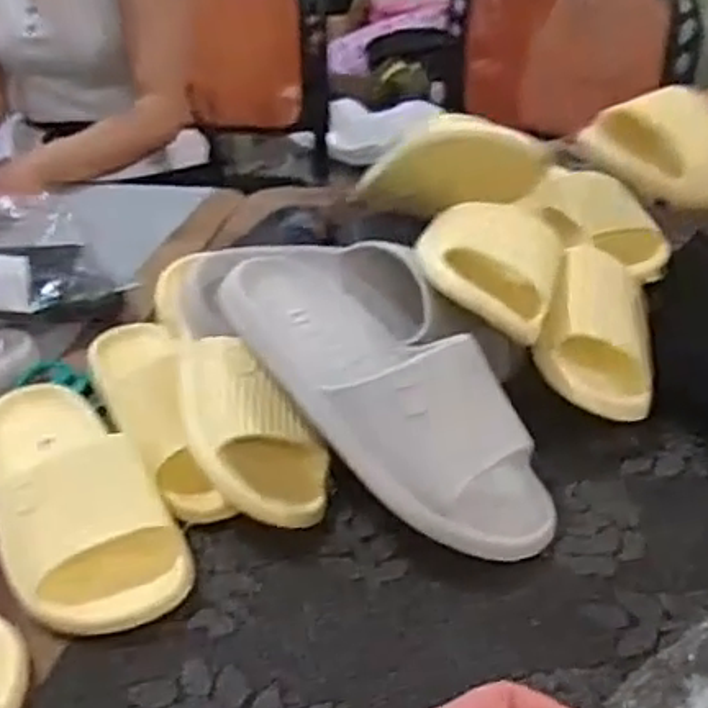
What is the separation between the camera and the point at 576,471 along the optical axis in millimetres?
693

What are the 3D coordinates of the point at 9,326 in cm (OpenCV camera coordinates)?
(-30.2, -2.3, 83.4)

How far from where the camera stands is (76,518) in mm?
593

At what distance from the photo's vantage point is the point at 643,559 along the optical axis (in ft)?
2.00

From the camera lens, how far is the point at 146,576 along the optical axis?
0.59 meters

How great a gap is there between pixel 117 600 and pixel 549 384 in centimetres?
34.5

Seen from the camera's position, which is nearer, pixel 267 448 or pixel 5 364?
pixel 267 448

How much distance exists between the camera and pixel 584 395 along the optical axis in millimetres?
696

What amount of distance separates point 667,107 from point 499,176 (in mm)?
142

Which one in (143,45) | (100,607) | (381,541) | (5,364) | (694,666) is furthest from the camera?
(143,45)

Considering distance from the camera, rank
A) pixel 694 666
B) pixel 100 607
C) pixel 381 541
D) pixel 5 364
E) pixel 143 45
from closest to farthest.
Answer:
pixel 694 666 → pixel 100 607 → pixel 381 541 → pixel 5 364 → pixel 143 45

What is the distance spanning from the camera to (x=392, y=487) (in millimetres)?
594

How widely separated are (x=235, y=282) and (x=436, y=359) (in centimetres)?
15.6

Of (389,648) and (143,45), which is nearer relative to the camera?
(389,648)

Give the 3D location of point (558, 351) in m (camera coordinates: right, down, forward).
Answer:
(0.155, -0.002, 0.703)

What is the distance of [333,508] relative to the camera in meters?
0.65

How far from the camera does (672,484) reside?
666 millimetres

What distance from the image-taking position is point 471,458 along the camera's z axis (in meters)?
0.61

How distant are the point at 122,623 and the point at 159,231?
60.6 centimetres

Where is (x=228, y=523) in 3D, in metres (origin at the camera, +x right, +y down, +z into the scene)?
(-0.087, 0.118, 0.645)

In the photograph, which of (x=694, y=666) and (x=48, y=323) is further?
(x=48, y=323)

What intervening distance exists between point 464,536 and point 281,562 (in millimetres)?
126

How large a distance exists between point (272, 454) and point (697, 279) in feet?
1.44
